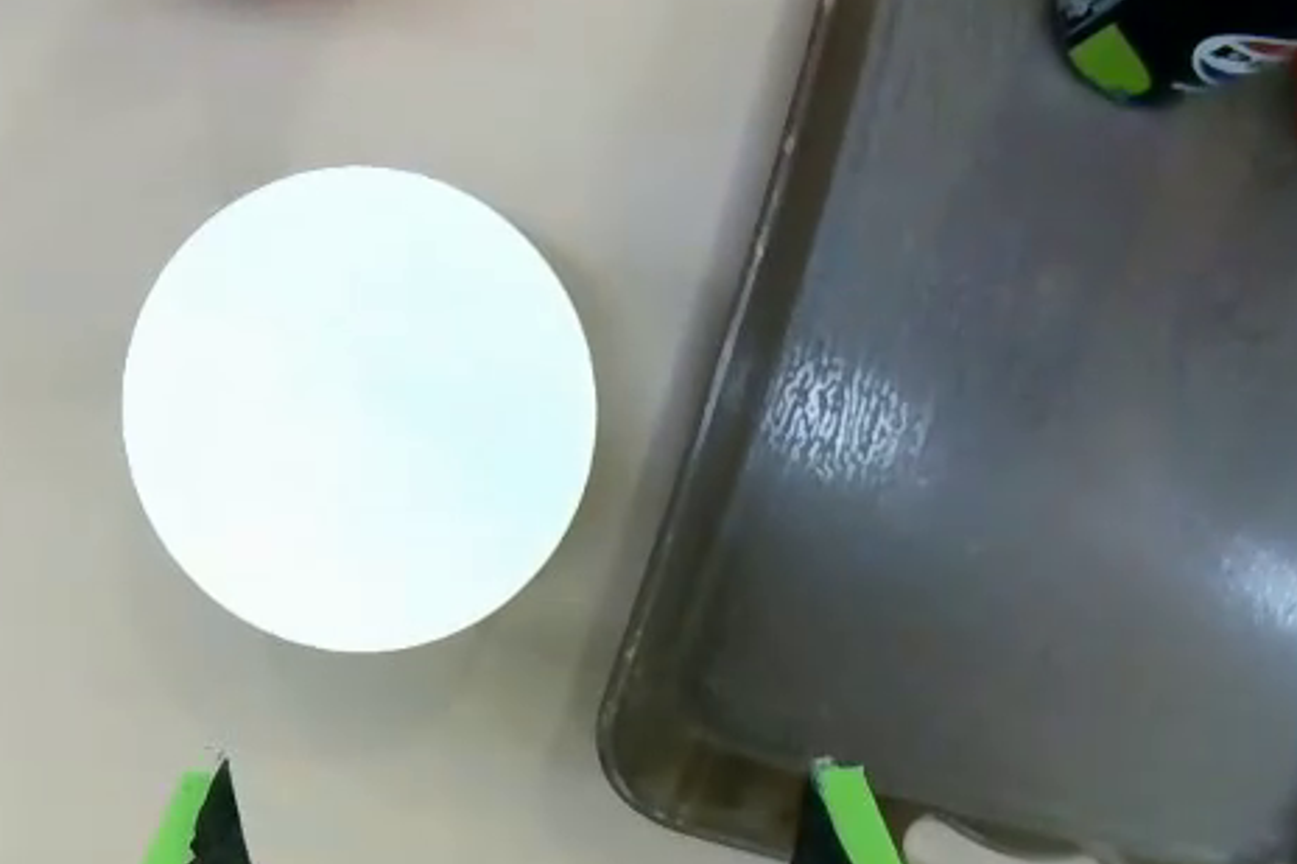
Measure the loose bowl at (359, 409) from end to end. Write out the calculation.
True size ≈ 11.3 cm
Endpoints: (188, 239), (530, 581)
Size in the image = √((530 - 188)² + (581 - 239)²) = 484 px
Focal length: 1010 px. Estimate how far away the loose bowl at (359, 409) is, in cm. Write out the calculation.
Distance = focal length × true size / size in the image = 1010 × 11.3 / 484 = 23.6 cm
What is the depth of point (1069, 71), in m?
0.239
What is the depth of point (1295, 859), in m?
0.274
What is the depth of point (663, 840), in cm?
29.4
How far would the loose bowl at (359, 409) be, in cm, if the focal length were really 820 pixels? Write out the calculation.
Distance = focal length × true size / size in the image = 820 × 11.3 / 484 = 19.1 cm
